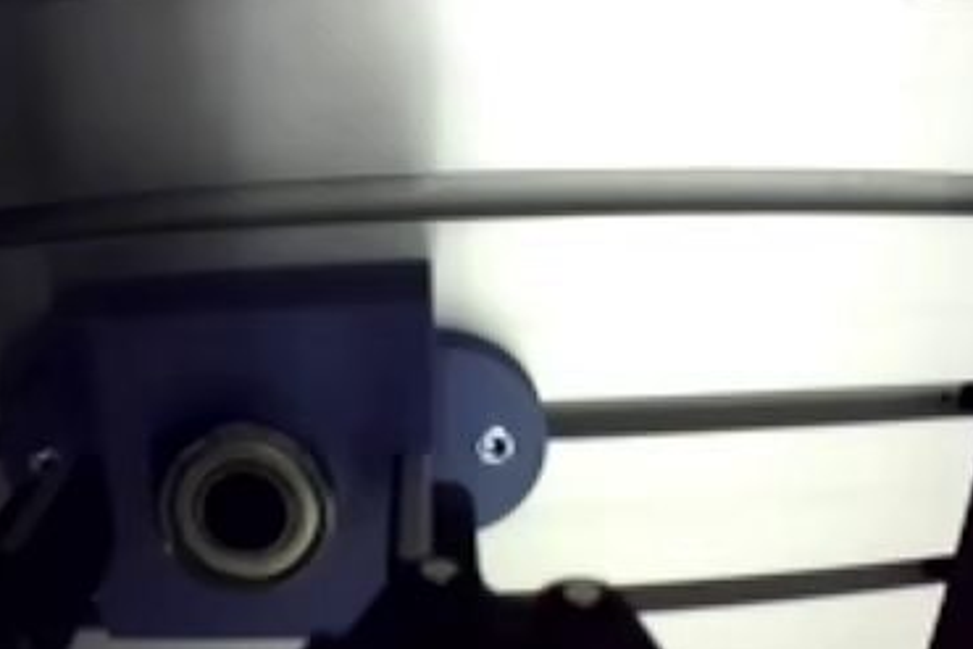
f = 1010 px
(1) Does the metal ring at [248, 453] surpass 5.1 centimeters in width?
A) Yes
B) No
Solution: B
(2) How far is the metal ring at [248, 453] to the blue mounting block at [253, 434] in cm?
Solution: 0.4 centimeters
